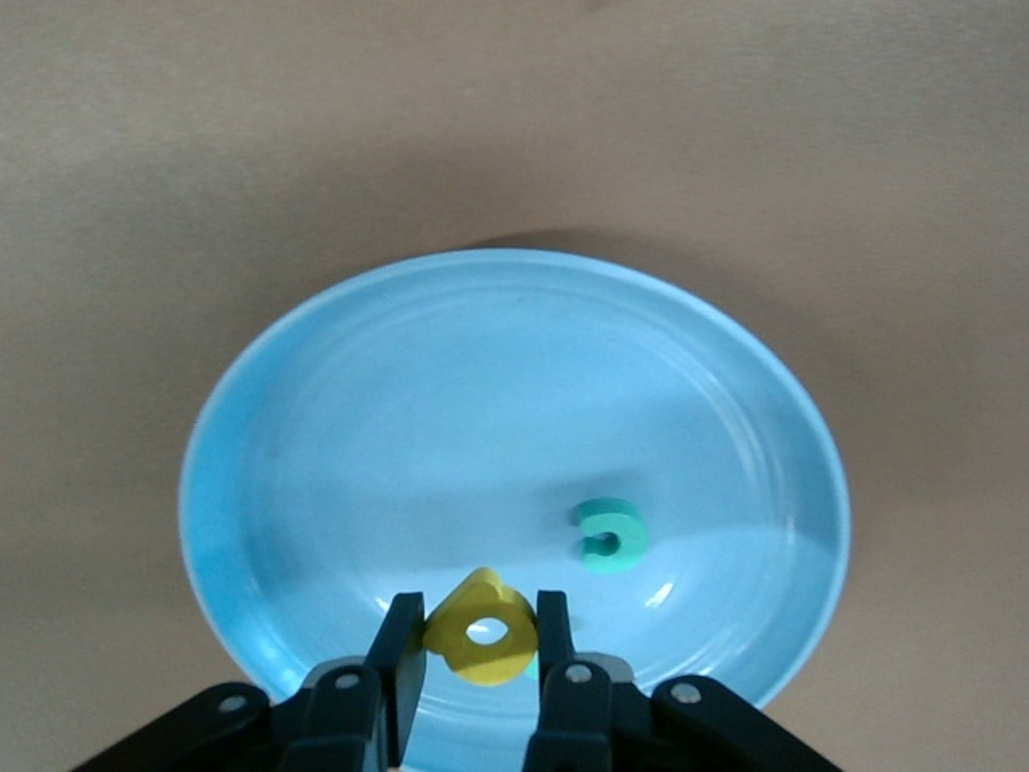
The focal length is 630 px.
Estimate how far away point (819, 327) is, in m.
0.178
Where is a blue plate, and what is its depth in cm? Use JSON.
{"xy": [412, 435], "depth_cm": 19.0}
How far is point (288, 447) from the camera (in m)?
0.190
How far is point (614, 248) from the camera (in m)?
0.171
